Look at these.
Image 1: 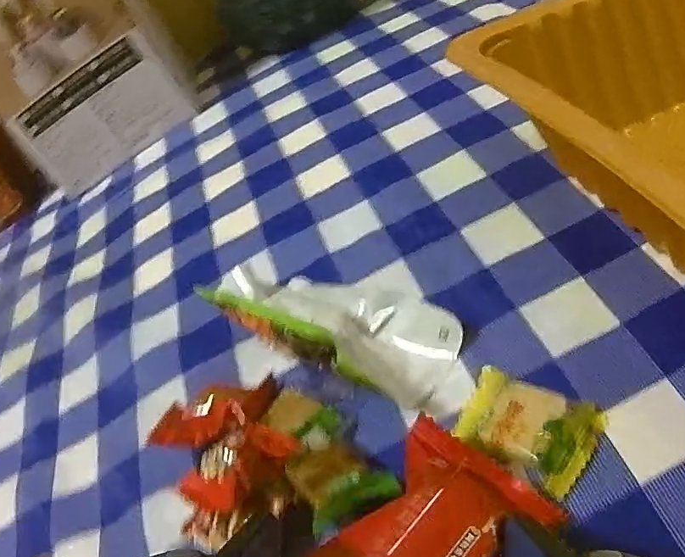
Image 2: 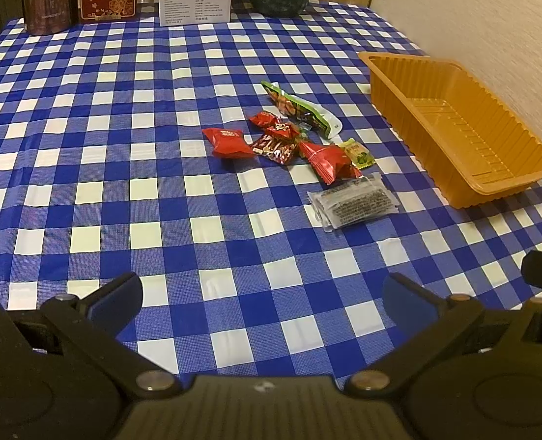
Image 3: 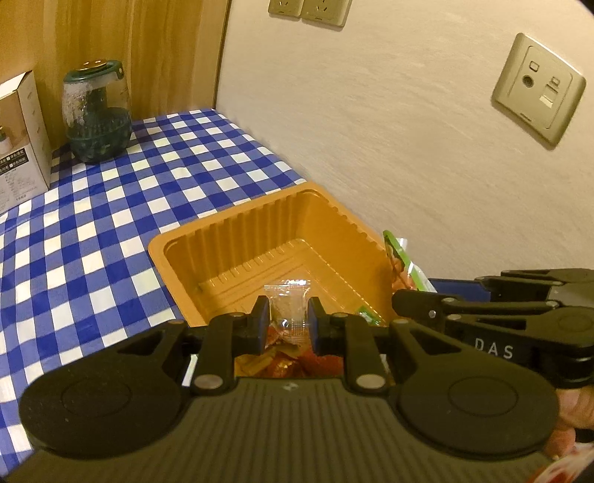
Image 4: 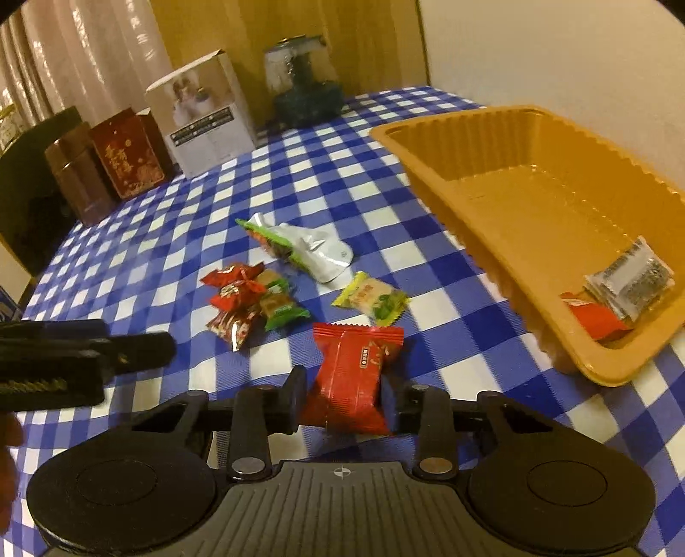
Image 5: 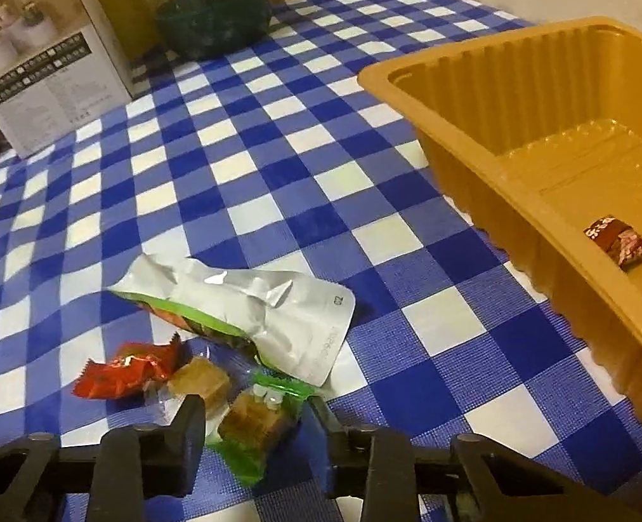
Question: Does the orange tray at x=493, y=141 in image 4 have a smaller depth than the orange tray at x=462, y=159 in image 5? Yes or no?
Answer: no

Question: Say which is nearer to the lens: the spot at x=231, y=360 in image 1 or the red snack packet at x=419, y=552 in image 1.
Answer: the red snack packet at x=419, y=552 in image 1

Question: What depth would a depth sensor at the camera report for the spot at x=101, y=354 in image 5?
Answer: 210 millimeters

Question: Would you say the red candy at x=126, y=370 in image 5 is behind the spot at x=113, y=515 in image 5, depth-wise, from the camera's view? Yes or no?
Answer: yes

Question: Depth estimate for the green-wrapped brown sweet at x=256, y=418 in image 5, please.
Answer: 161 millimeters

